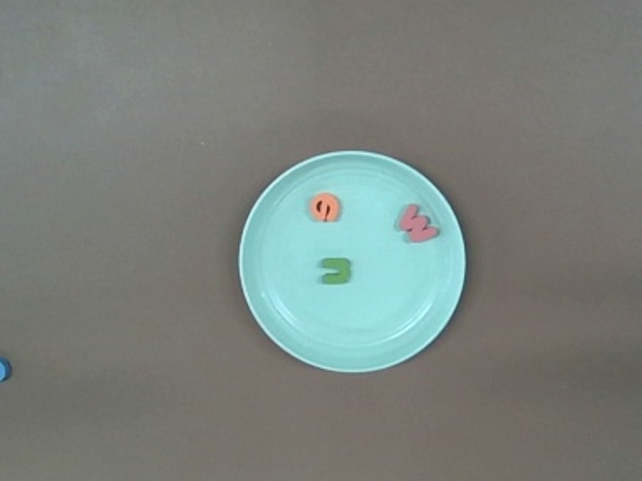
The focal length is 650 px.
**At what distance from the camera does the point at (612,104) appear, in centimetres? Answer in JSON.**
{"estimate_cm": 55.2}

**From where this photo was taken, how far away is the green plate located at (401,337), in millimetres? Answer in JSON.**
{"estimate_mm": 593}

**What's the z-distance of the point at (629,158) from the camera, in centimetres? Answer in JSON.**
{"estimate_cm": 55.7}

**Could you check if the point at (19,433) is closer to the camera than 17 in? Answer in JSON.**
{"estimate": false}

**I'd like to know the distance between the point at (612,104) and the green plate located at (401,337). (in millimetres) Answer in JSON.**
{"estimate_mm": 279}

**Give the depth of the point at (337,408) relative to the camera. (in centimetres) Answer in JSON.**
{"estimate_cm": 62.1}

